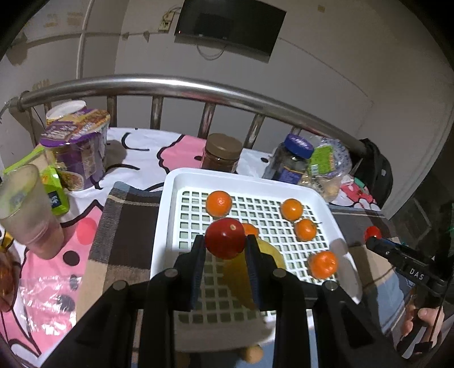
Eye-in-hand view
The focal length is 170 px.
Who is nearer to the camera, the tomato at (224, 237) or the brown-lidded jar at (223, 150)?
The tomato

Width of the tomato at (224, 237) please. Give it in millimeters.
About 28 millimeters

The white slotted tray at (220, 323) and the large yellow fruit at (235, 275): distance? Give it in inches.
About 2.7 inches

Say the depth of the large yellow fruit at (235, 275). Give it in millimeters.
About 150 millimeters

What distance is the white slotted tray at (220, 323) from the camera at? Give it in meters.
About 0.154 meters

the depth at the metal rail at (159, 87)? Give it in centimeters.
About 35.2 centimeters

